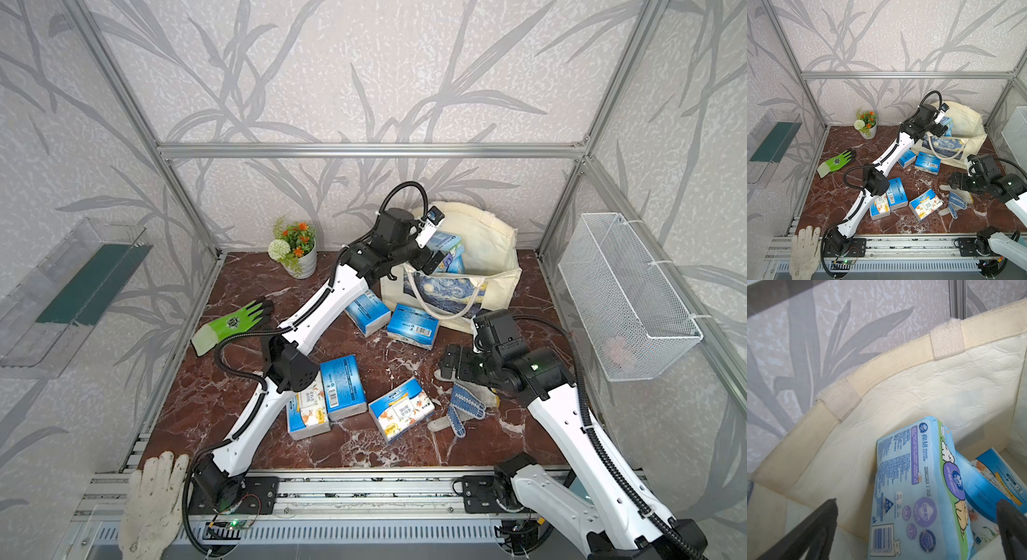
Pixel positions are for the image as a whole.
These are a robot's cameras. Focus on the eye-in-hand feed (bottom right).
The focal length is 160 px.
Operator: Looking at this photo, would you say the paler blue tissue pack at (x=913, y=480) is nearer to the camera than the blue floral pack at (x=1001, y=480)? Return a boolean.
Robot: true
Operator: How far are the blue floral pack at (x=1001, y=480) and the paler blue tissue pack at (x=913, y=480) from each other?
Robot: Approximately 17.8cm.
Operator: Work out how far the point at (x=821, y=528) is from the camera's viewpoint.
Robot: Approximately 8.8cm.
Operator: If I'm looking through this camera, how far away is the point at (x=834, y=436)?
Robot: I'd estimate 17.1cm.
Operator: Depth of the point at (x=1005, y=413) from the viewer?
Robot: 24.1cm, roughly.
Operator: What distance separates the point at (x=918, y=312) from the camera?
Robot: I'd say 37.7cm.
